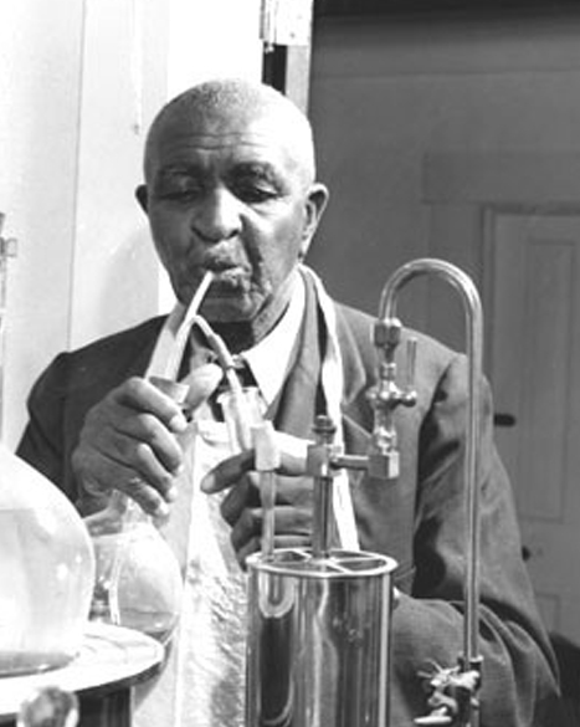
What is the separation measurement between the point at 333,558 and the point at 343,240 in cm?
240

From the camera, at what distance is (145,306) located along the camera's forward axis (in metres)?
1.94

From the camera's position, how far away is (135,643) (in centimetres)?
114

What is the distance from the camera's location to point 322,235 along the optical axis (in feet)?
11.0

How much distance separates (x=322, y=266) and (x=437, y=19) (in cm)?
84

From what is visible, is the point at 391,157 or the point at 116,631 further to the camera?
the point at 391,157

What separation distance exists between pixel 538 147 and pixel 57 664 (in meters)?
2.90

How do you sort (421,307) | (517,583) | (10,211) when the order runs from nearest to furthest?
1. (517,583)
2. (10,211)
3. (421,307)

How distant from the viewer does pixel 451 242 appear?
386 centimetres

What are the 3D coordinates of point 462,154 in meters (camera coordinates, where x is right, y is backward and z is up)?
(0.42, -3.84, 0.51)

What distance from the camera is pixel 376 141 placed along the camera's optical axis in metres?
3.87

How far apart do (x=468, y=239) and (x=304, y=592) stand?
2806mm

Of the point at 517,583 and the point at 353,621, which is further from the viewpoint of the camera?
the point at 517,583

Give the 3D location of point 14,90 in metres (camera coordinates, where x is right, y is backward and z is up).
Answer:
(-0.33, -1.89, 0.33)

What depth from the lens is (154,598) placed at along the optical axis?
52.3 inches

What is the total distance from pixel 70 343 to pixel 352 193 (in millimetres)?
1913

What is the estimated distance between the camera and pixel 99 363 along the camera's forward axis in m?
1.80

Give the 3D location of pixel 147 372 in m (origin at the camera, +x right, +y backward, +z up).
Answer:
(-0.16, -1.73, -0.01)

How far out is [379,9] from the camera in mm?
3807

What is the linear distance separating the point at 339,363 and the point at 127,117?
0.49m

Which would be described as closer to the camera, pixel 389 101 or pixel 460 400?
pixel 460 400

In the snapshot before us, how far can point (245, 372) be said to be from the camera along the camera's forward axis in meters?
1.63

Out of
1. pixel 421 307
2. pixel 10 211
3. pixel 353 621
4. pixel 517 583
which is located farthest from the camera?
pixel 421 307
